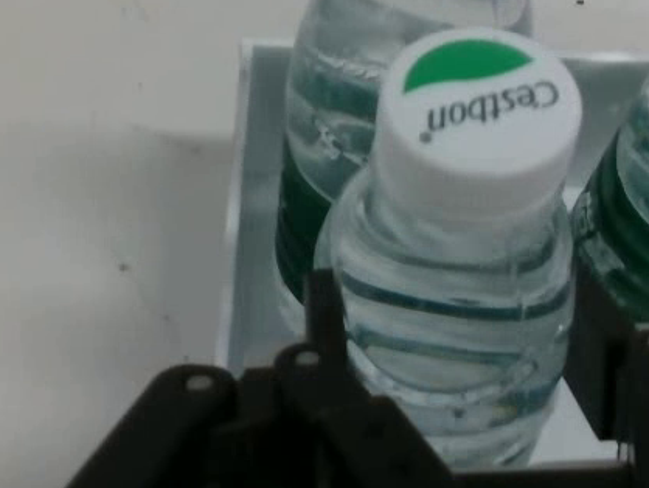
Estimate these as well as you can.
Find the depth of the point at (617, 195). [mm]
236

Give the depth of the point at (623, 278) relative to the camera. [mm]
247

How far would I have to move to get from the point at (84, 117) to the point at (617, 195) in a straight line in mm?
186

Pick the nearer of the point at (180, 233) and the point at (177, 407).
point at (177, 407)

What distance is there between the point at (469, 13) and the point at (623, 278) in mm?
104

From the camera, how far is the point at (187, 423) in mm?
130

Give me the range from the camera to the point at (84, 117). [mm]
330

